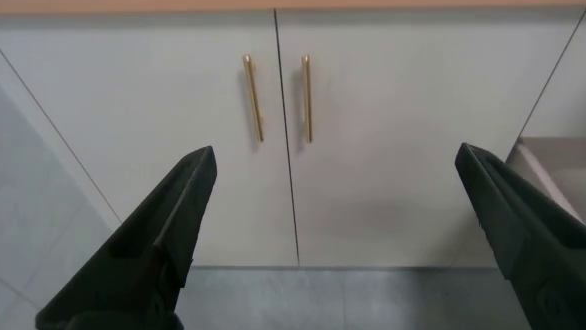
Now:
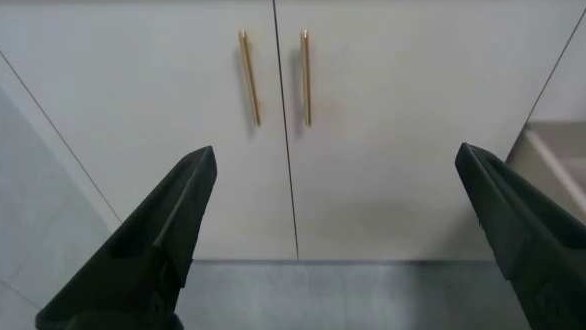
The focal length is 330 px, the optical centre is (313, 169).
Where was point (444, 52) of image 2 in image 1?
[439, 72]
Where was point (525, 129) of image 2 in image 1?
[518, 143]
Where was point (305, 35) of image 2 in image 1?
[306, 60]
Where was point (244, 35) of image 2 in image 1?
[248, 60]
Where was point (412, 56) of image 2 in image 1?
[408, 76]
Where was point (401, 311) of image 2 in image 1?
[399, 316]
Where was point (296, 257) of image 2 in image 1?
[297, 262]
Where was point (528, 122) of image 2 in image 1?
[521, 136]
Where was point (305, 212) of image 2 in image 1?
[306, 221]
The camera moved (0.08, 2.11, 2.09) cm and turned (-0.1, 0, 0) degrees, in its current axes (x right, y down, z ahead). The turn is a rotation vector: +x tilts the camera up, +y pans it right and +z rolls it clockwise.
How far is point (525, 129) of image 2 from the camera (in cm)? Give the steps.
Same point in image 1: (518, 143)
Lens distortion: small
Without the rotation = (518, 143) rotated by (0.1, 0, 0) degrees = (518, 142)
Parallax in y = 142 - 129 = 13 px
Pixels from centre = 142 - 169 = -27 px
Depth = (focal length * move down - pixels from centre * move ahead) / parallax = (330 * 2.11 - (-27) * 2.09) / 13 = (696.3 - (-56.43)) / 13 = 752.73 / 13 = 57.9 cm
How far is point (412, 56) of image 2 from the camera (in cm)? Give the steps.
Same point in image 1: (408, 76)
Lens distortion: small
Without the rotation = (408, 76) rotated by (0.1, 0, 0) degrees = (408, 75)
Parallax in y = 75 - 56 = 19 px
Pixels from centre = 75 - 169 = -94 px
Depth = (focal length * move down - pixels from centre * move ahead) / parallax = (330 * 2.11 - (-94) * 2.09) / 19 = (696.3 - (-196.46)) / 19 = 892.76 / 19 = 47.0 cm
